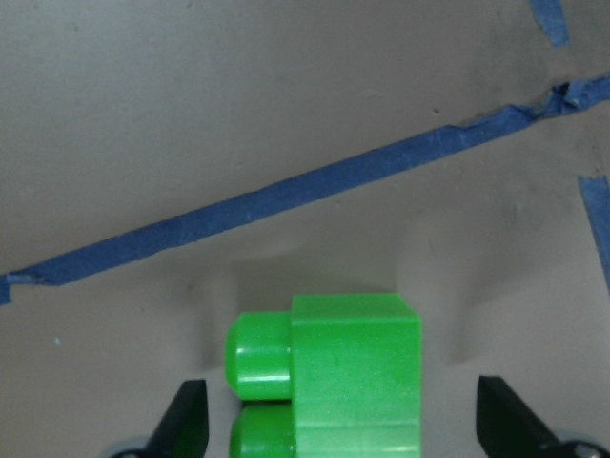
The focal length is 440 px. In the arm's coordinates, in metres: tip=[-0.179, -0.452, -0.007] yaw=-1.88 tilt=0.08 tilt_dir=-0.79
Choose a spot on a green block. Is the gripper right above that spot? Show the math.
Green block: at (339, 357)
Going straight down, the gripper lands at: (339, 388)
Gap right in the image ≈ -0.003 m
Gap up in the image ≈ 0.023 m
Image right, in the arm's axes = (cos(yaw), sin(yaw)) = (cos(-1.88), sin(-1.88)) = (-0.304, -0.953)
Image up, in the arm's axes = (-sin(yaw), cos(yaw)) = (0.953, -0.304)
Move = gap right * image right + gap up * image up = -0.003 * (-0.304, -0.953) + 0.023 * (0.953, -0.304) = (0.023, -0.004) m
Target = tip + move = (-0.179, -0.452) + (0.023, -0.004) = (-0.156, -0.456) m
Distance to move = sqrt(0.023^2 + (-0.004)^2) = 0.023 m
Lined up (within 0.02 m)? 0.023 >= 0.02, so no
